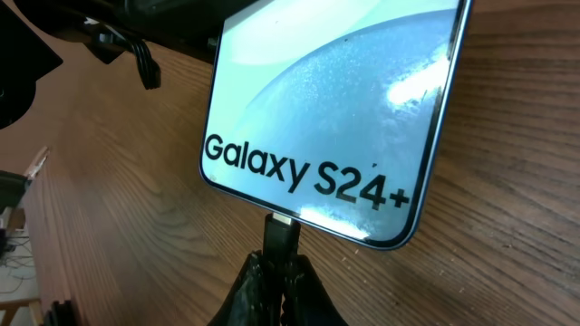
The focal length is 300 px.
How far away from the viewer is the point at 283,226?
87 mm

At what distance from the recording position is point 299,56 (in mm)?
84

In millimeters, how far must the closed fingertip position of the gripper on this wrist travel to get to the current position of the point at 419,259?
124

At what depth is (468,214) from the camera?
0.177 meters

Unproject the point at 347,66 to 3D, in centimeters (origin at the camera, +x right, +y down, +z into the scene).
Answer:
(1.6, -2.5, 7.6)

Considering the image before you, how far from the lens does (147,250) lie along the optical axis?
0.343 meters

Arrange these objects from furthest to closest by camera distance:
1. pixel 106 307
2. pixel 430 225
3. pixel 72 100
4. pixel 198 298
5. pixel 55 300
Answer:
1. pixel 72 100
2. pixel 55 300
3. pixel 106 307
4. pixel 198 298
5. pixel 430 225

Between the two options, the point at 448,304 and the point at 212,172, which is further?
the point at 448,304

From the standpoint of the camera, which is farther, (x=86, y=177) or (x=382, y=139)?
(x=86, y=177)

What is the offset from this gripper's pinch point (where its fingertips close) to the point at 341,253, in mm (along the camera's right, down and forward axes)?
(39, 31, 117)

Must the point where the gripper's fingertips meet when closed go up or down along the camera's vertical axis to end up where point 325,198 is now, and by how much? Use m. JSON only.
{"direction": "up", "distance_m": 0.025}

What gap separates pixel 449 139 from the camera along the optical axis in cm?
19.7

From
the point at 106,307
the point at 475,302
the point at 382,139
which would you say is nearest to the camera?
the point at 382,139

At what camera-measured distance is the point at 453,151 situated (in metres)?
0.193

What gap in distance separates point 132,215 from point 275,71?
37.1 cm

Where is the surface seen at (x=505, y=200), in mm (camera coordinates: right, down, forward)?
(126, 23, 169)

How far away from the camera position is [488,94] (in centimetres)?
19.2

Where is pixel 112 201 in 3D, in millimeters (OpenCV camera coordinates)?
(-255, 58, 426)

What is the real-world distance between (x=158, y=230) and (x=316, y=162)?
317mm

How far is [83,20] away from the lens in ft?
0.471

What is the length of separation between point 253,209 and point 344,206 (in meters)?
0.204

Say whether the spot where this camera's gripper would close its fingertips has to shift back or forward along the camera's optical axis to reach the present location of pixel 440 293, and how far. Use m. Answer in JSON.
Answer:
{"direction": "forward", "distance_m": 0.077}

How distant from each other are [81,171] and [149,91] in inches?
8.26

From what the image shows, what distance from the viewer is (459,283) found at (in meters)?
0.168

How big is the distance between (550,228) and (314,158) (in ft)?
0.511

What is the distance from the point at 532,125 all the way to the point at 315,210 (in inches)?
6.71

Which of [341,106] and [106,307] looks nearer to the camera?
[341,106]
